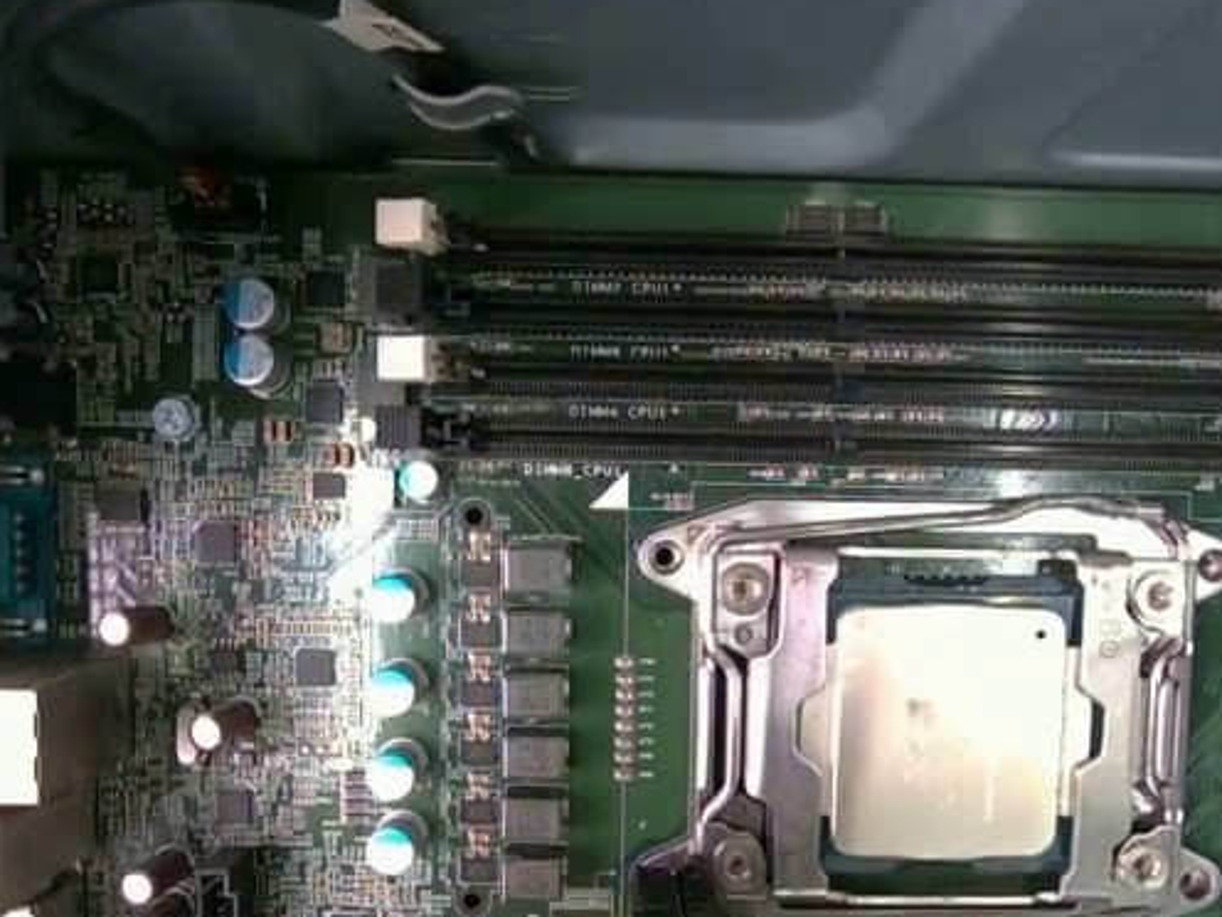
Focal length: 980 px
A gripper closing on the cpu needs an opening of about 0.039 m.
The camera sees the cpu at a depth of 0.162 m.
